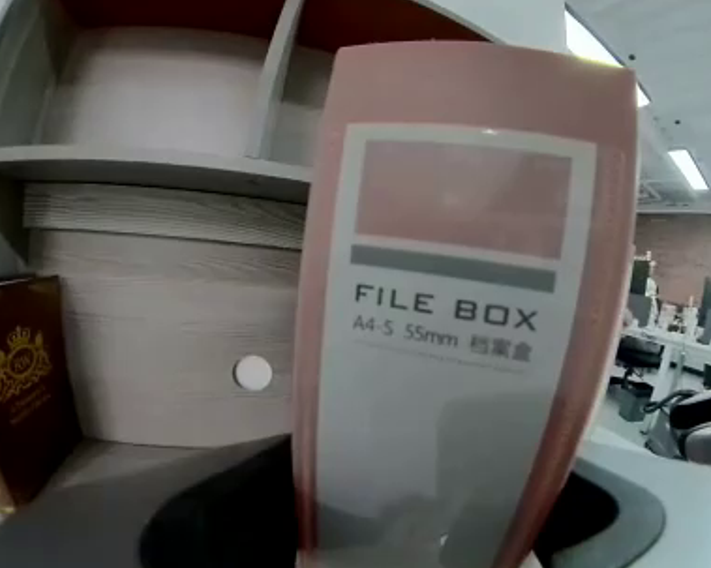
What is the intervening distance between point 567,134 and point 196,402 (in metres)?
0.430

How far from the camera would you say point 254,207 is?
31.3 cm

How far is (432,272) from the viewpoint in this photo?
64 millimetres

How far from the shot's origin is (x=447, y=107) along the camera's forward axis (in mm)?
62

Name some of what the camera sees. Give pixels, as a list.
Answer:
- gold crest (10, 383)

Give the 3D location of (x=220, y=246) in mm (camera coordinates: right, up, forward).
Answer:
(-159, 44, 325)

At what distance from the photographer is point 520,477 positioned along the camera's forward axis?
0.056 meters

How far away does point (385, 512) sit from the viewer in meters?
0.071

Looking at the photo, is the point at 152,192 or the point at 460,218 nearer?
the point at 460,218

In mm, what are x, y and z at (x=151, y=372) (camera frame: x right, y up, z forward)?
(-261, -106, 319)

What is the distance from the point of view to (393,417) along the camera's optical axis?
0.225 ft

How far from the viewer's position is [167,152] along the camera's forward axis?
7.31 inches

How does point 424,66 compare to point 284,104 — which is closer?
point 424,66

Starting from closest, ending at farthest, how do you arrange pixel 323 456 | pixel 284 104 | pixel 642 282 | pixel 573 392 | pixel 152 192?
pixel 573 392, pixel 323 456, pixel 152 192, pixel 284 104, pixel 642 282

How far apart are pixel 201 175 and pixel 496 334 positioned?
0.252 m

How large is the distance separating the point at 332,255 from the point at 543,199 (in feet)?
0.175

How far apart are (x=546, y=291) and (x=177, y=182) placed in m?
0.322

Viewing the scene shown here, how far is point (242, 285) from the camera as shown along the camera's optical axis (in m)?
0.338
